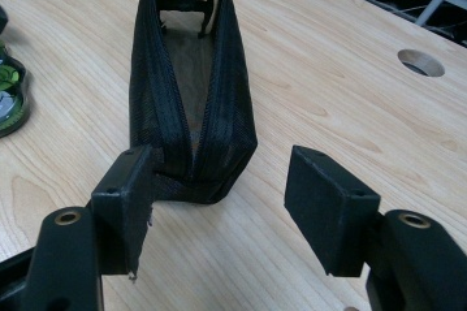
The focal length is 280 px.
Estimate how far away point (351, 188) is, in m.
0.073
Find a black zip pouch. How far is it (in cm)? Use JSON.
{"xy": [210, 120], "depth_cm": 13.5}
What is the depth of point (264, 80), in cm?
26.3
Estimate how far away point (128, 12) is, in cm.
30.6
